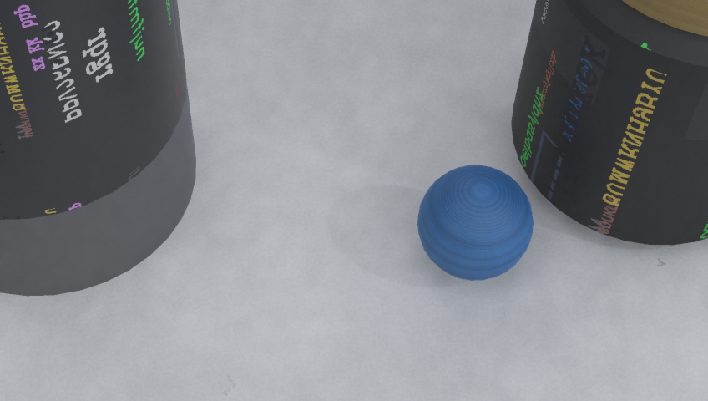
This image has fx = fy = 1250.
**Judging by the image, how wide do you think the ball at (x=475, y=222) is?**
3.2 centimetres

